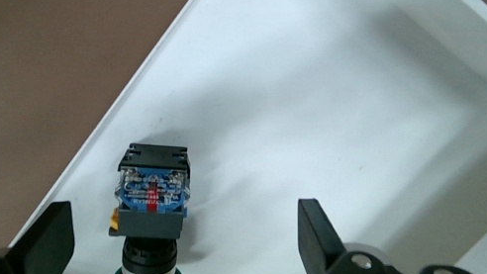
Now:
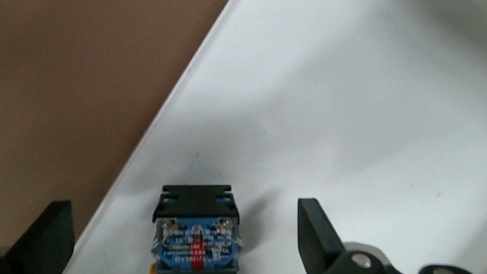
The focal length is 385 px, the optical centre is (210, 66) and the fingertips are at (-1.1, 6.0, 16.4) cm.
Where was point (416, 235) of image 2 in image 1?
[338, 202]
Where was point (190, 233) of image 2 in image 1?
[147, 181]
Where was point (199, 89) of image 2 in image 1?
[165, 64]
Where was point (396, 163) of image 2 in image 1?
[327, 140]
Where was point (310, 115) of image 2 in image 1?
[258, 92]
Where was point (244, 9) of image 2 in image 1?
out of view
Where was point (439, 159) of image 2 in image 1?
[363, 139]
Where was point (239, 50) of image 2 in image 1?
[201, 33]
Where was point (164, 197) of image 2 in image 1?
[130, 152]
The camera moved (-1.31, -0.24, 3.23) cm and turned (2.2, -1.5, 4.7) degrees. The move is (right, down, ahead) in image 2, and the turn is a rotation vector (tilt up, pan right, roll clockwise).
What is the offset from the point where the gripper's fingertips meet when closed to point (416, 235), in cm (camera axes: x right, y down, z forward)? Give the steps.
Same point in image 1: (338, 202)
Lens distortion: small
Without the rotation = (338, 202) rotated by (-2.2, 1.5, -4.7) degrees = (363, 209)
Shift in x = 363 - 416 = -53 px
Pixels from centre = 363 - 210 = 153 px
Depth = (focal length × move right - pixels from centre × move ahead) / shift = (385 × (-1.31) - 153 × 3.23) / (-53) = (-504.35 - 494.19) / (-53) = -998.54 / (-53) = 18.8 cm
Right of the camera ≈ 10.2 cm
Down from the camera ≈ 8.4 cm
From the fingertips = (right, down, depth) - fingertips = (10.2, 8.4, 18.8) - (-1.1, 6.0, 16.4) = (11.3, 2.4, 2.4) cm
Between the fingers? no
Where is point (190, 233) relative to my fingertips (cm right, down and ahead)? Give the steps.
Same point in image 1: (147, 181)
Lens distortion: small
Without the rotation = (147, 181) rotated by (-2.2, 1.5, -4.7) degrees = (167, 201)
Shift in y = 201 - 233 = -32 px
Pixels from centre = 201 - 66 = 135 px
Depth = (focal length × move down - pixels from centre × move ahead) / shift = (385 × (-0.24) - 135 × 3.23) / (-32) = (-92.4 - 436.05) / (-32) = -528.45 / (-32) = 16.5 cm
Right of the camera = (x - centre x) × depth / focal length = (190 - 210) × 16.5 / 385 = -0.9 cm
Down from the camera = (y - centre y) × depth / focal length = (233 - 66) × 16.5 / 385 = 7.2 cm
From the fingertips = (right, down, depth) - fingertips = (-0.9, 7.2, 16.5) - (-1.1, 6.0, 16.4) = (0.2, 1.2, 0.1) cm
Between the fingers? maybe
